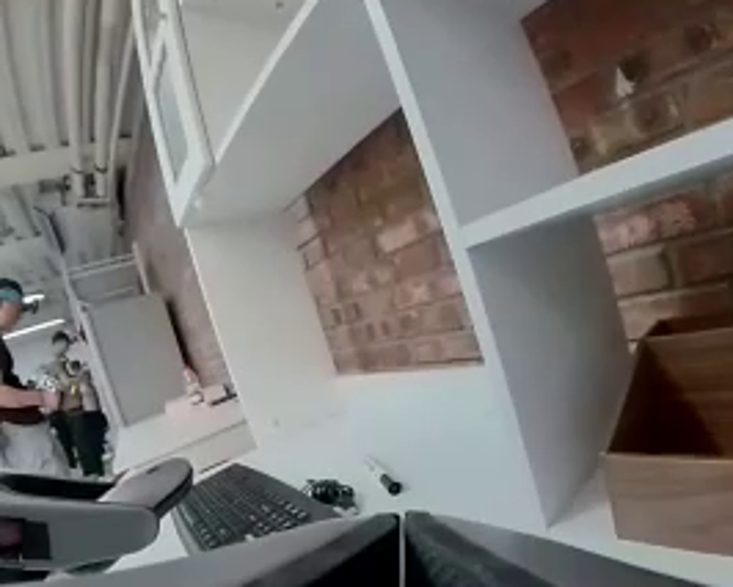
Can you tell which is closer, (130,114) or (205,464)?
(205,464)

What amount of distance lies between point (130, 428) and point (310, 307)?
1.864 m

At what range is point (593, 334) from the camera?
35.9 centimetres

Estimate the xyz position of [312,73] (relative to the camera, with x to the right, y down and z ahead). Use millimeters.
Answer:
(-67, -264, 468)

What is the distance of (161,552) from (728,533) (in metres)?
0.664

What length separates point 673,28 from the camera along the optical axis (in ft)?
1.156

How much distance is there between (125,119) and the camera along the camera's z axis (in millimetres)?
2751

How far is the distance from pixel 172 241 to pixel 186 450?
1.555 metres

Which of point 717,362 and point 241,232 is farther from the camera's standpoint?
point 241,232

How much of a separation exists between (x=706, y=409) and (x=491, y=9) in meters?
0.432

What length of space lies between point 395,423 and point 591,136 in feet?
1.848

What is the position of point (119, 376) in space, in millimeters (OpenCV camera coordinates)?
(-1694, 549, 2620)

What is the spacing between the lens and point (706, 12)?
0.318 meters

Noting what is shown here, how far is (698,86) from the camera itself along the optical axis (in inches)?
13.85

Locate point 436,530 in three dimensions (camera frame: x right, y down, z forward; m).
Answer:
(0.016, 0.057, 0.089)

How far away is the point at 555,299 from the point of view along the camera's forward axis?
0.330 metres

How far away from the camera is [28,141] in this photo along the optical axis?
112.53 inches

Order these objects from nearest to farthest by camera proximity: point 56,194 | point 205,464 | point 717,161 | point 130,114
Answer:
point 717,161 → point 205,464 → point 130,114 → point 56,194

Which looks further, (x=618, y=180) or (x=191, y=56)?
(x=191, y=56)

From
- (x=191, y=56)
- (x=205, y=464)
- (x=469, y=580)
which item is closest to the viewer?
(x=469, y=580)

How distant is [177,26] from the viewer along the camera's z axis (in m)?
0.644

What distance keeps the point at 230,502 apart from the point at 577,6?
0.816 m

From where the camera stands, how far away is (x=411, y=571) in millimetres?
91
